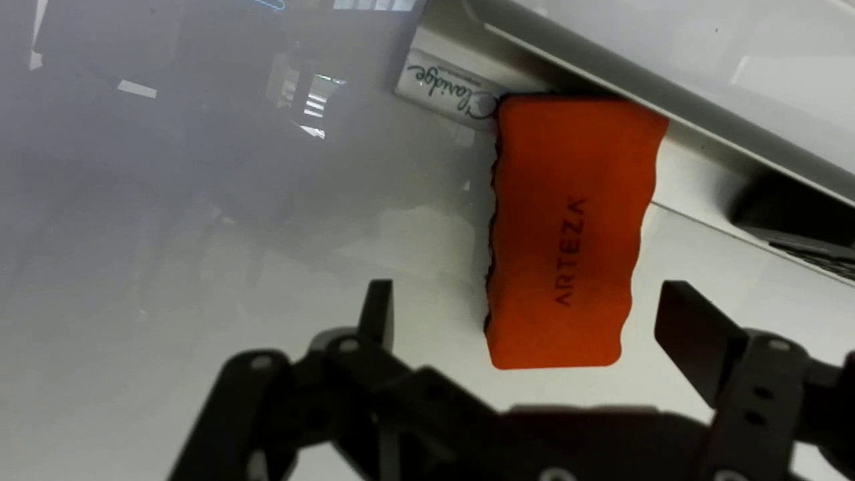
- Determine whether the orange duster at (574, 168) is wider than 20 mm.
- yes
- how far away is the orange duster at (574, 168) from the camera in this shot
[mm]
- I'd say 168 mm.
